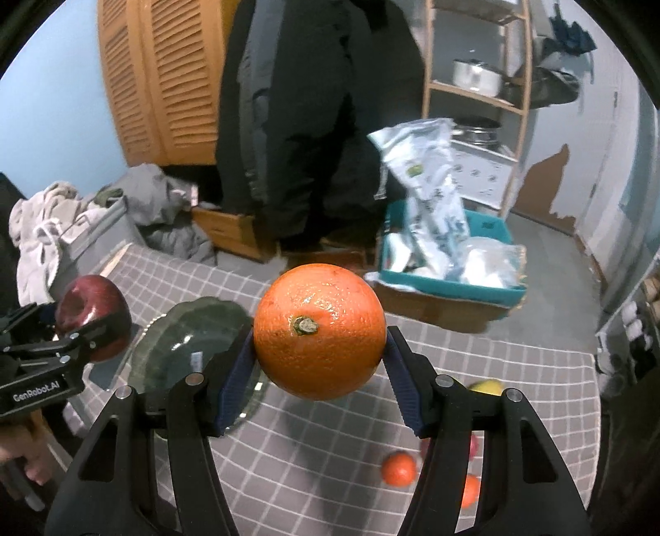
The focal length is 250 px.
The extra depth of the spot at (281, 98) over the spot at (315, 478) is twenty centimetres.
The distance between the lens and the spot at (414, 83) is fifty-four centimetres.
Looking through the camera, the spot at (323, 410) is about thirty centimetres away.
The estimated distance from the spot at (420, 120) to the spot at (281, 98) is twenty-nine centimetres.
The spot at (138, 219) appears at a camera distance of seventy-three centimetres.
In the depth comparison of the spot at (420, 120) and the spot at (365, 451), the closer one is the spot at (365, 451).
